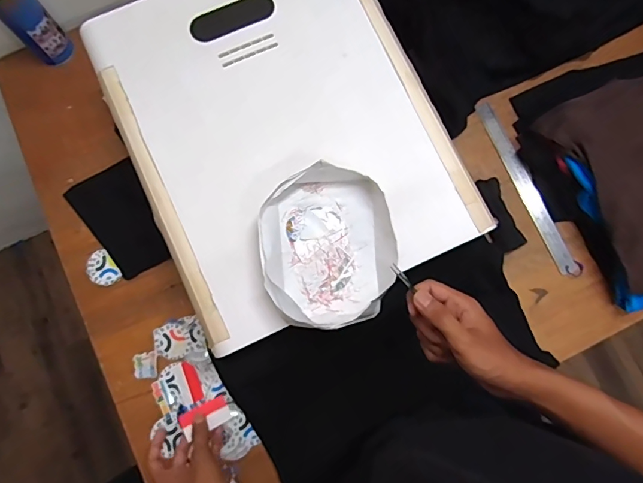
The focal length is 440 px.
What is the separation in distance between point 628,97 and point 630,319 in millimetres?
358

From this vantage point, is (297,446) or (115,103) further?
(297,446)

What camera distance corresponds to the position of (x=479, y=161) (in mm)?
771

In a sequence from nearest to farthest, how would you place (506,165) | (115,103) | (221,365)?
(115,103) < (221,365) < (506,165)

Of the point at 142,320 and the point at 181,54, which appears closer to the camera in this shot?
the point at 181,54

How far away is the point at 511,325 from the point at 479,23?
47.1 cm

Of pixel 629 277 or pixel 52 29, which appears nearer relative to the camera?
pixel 629 277

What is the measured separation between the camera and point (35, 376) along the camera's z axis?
4.846 feet

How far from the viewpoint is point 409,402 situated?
70.2 centimetres

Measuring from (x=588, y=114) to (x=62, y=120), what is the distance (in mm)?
893

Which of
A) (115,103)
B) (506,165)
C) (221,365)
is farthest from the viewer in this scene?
(506,165)

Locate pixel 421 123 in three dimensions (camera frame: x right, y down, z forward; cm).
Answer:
(13.6, -16.0, 60.4)

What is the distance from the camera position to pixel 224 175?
0.594 m

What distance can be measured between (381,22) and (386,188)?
245 mm

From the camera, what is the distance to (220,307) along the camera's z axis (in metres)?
0.563

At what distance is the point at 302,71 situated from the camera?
623mm

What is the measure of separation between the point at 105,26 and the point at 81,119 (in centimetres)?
24.6

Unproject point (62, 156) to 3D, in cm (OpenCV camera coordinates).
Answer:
(-45.4, -14.9, 79.4)

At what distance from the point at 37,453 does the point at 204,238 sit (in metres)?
1.290

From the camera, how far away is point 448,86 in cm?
73.4

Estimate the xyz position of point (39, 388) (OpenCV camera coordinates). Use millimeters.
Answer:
(-923, 480, 1470)

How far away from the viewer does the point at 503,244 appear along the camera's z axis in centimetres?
71.1

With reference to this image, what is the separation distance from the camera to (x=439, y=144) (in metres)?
0.600
